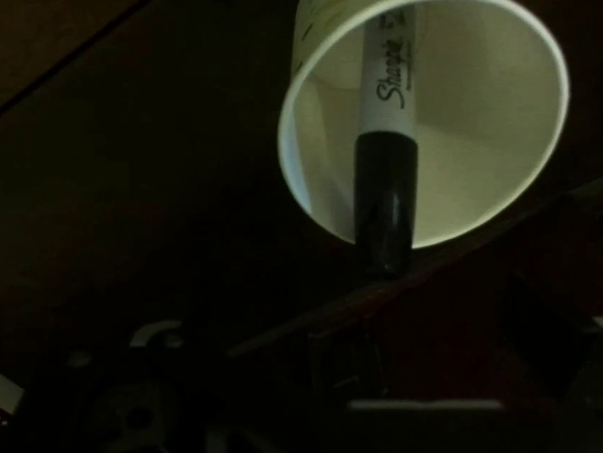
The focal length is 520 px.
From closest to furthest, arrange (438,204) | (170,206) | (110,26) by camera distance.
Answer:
(438,204) < (110,26) < (170,206)

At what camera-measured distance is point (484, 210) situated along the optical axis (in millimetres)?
186

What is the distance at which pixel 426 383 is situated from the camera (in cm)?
31.5

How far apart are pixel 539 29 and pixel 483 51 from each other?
1.88 inches

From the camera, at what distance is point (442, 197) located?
20.1 cm

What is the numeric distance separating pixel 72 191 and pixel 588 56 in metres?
0.285

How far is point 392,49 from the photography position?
7.44 inches

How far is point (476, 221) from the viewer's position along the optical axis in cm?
18.7

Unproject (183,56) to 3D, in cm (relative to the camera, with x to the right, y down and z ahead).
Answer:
(-5.8, -8.3, 25.3)

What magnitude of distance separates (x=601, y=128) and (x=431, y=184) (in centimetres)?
15.2

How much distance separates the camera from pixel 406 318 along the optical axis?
0.353 metres

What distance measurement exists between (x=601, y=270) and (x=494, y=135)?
152mm

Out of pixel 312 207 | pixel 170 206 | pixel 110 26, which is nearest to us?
pixel 312 207

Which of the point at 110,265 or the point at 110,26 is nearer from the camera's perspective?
the point at 110,26

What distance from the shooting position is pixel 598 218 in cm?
33.1

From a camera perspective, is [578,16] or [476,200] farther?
[578,16]

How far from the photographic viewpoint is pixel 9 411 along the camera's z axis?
1.256 ft

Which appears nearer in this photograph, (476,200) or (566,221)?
(476,200)

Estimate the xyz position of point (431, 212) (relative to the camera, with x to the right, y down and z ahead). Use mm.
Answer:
(48, -5, 199)

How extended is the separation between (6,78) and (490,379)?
0.973ft

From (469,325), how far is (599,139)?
0.419 ft

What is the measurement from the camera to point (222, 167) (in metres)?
0.295

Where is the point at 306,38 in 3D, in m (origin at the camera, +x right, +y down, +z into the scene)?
(0.002, -0.059, 0.165)
